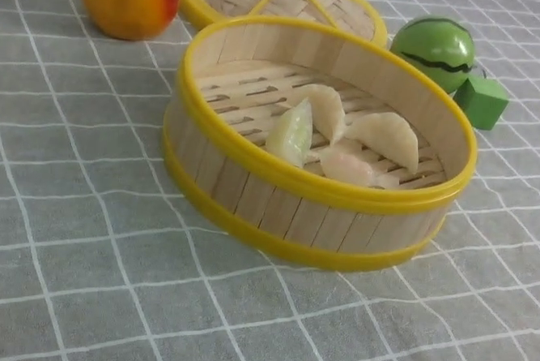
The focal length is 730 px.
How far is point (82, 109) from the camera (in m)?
0.562
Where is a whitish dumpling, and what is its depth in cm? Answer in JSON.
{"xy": [381, 130], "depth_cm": 55.0}
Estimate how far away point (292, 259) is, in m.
0.493
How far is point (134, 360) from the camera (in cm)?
39.9
